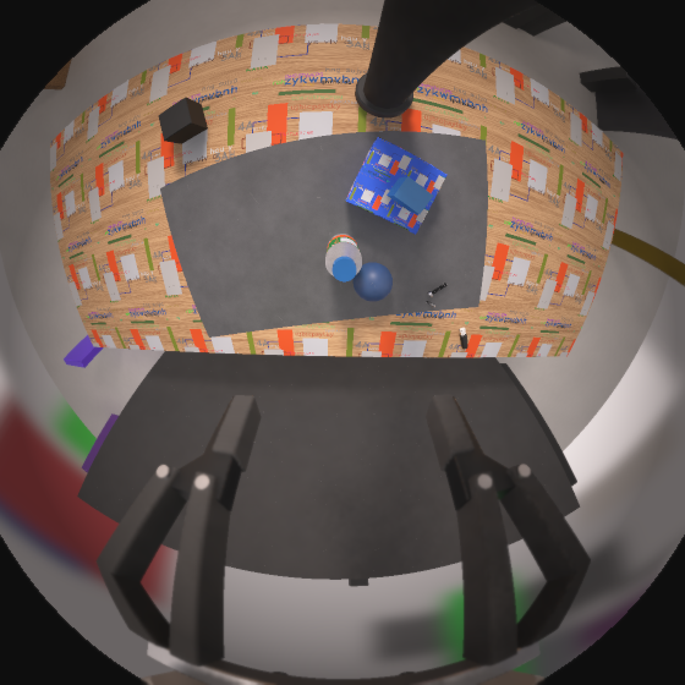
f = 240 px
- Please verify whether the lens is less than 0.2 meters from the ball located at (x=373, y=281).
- No
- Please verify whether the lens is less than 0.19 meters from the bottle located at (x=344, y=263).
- No
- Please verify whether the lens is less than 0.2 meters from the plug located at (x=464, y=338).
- No
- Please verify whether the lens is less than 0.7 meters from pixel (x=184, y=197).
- Yes
